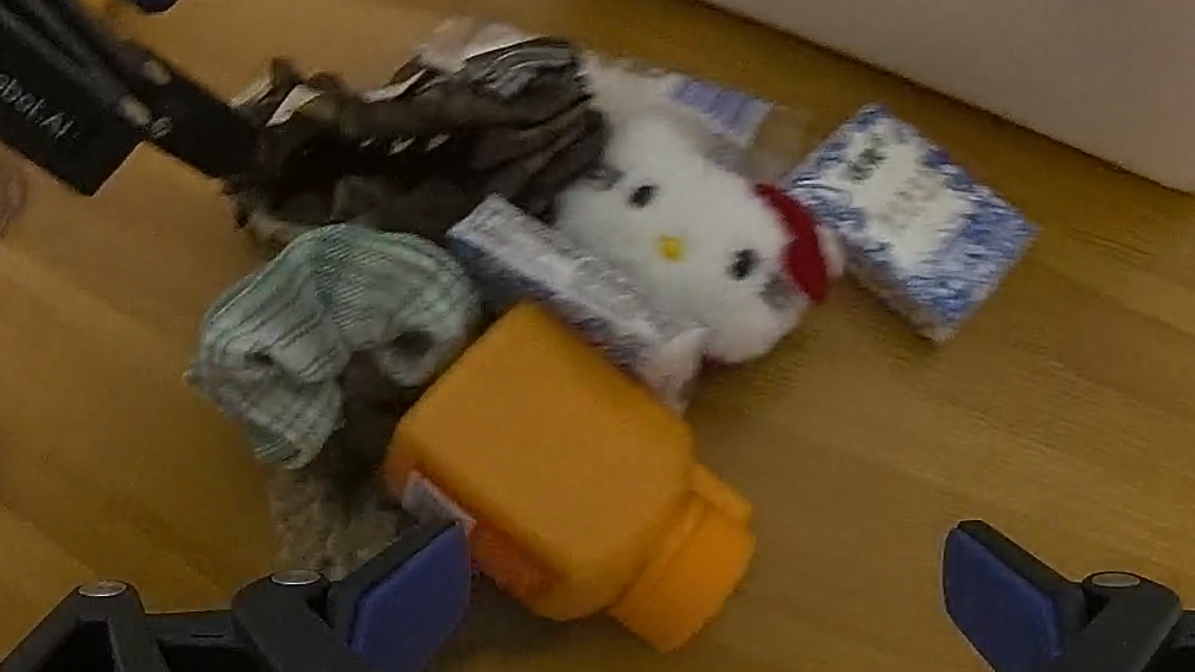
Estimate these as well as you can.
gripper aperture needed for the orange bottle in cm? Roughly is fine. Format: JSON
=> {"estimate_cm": 6}
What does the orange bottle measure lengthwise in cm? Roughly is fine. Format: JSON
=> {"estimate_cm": 9}
